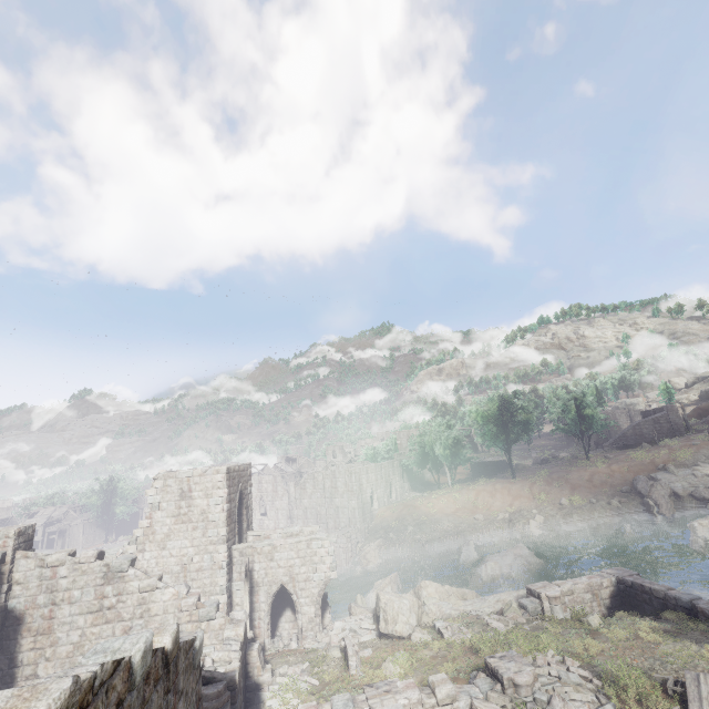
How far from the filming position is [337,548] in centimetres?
4197

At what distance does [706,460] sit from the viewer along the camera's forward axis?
1586 inches

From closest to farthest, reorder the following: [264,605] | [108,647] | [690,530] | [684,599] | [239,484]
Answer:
1. [108,647]
2. [684,599]
3. [264,605]
4. [239,484]
5. [690,530]

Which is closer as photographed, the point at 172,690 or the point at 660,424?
the point at 172,690

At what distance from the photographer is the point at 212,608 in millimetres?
15281

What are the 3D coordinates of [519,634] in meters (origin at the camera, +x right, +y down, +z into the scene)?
(7.45, 12.66, 16.05)

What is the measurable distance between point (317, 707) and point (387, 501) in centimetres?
4389

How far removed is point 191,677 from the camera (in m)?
7.35

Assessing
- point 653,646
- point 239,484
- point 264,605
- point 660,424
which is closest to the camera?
point 653,646

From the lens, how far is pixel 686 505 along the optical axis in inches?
1462

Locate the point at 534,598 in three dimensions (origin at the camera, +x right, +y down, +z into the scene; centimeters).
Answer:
(932, 1265, 1836)

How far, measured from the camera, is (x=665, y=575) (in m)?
28.1

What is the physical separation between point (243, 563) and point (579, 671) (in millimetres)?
15518

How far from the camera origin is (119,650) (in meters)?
4.76

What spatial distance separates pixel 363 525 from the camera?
45.7 m

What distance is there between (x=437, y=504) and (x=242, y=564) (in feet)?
111

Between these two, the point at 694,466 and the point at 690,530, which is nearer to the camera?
the point at 690,530

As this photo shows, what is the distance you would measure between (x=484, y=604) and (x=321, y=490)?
30397 mm

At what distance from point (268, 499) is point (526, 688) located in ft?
149

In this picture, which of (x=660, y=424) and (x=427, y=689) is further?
(x=660, y=424)

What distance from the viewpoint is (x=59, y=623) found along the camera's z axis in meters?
14.3

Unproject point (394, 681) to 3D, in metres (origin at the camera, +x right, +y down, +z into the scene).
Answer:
(1.41, 11.42, 12.37)

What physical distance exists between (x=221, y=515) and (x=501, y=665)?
15.1m
